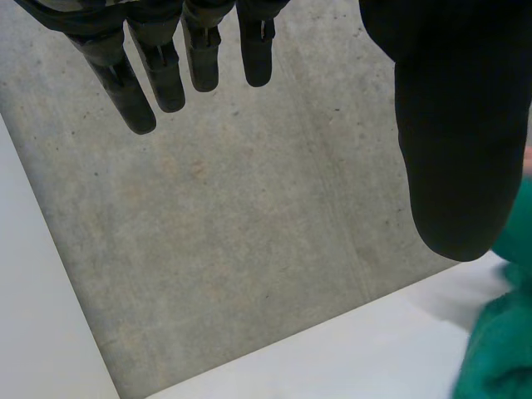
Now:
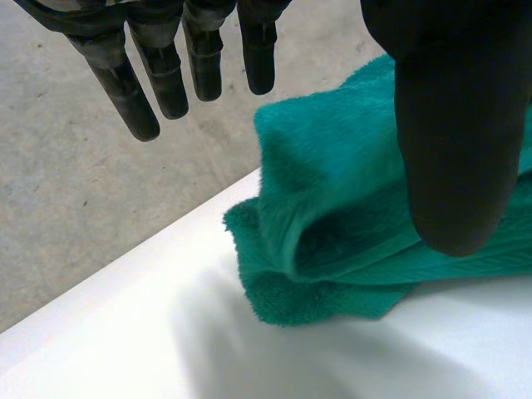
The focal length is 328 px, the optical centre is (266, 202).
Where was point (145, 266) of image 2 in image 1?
[307, 364]
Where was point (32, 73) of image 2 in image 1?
[255, 207]
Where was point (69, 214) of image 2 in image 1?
[255, 303]
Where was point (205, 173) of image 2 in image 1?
[354, 287]
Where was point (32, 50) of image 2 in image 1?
[258, 193]
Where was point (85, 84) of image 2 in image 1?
[284, 215]
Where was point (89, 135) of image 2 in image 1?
[279, 250]
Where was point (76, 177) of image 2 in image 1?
[265, 278]
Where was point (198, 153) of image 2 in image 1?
[351, 271]
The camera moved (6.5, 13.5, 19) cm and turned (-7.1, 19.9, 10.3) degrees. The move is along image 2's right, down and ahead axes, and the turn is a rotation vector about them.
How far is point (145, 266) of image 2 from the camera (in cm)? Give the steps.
Same point in image 1: (307, 364)
Lens distortion: small
Without the rotation = (307, 364) rotated by (7.1, -19.9, -10.3) degrees = (217, 317)
Parallax in x = 217 - 145 = 72 px
Pixels from centre = 217 - 266 = -49 px
Depth = (focal length * move right - pixels from centre * move ahead) / parallax = (328 * 6.5 - (-49) * 19) / 72 = (2132 - (-931)) / 72 = 3063 / 72 = 42.5 cm
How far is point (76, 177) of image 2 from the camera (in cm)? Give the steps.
Same point in image 1: (265, 278)
Lens distortion: small
Without the rotation = (265, 278) rotated by (7.1, -19.9, -10.3) degrees = (159, 249)
Parallax in x = 159 - 76 = 83 px
Pixels from centre = 159 - 266 = -107 px
Depth = (focal length * move right - pixels from centre * move ahead) / parallax = (328 * 6.5 - (-107) * 19) / 83 = (2132 - (-2033)) / 83 = 4165 / 83 = 50.2 cm
